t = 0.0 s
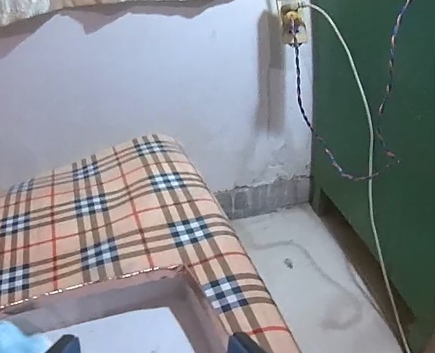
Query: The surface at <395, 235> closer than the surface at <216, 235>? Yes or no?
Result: no
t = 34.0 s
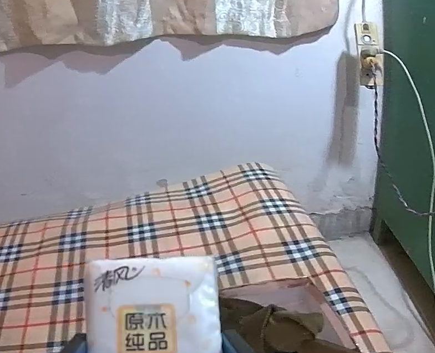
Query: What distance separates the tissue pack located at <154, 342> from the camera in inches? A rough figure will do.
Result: 5 inches
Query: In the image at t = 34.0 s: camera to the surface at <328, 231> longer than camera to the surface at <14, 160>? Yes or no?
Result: yes
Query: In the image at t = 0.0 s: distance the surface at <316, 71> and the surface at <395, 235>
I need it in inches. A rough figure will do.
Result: 18 inches
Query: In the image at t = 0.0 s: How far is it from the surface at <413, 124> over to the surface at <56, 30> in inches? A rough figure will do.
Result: 30 inches
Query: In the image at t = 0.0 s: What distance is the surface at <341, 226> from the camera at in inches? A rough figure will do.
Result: 44 inches
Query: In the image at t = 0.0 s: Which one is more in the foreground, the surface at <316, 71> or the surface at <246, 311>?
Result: the surface at <246, 311>
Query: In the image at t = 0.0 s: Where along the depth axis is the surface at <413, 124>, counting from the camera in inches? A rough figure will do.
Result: 27 inches
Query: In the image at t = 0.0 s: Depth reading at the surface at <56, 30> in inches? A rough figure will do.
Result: 34 inches
